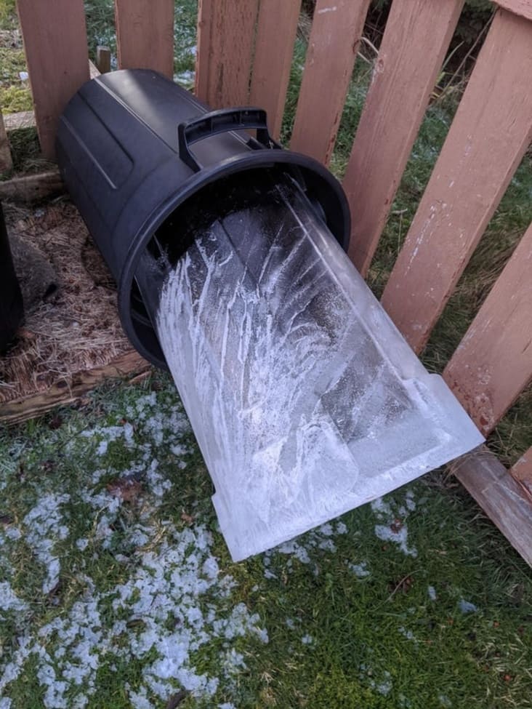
the trash can handle at pixel (x=223, y=126) size along longest axis: 0.18 m.
width across the black plastic pot at pixel (x=166, y=171): 0.59 m.
estimated depth of the black plastic pot at pixel (x=166, y=171): 1.65 m.
distance camera to the trash can handle at pixel (x=223, y=126): 1.62 m.
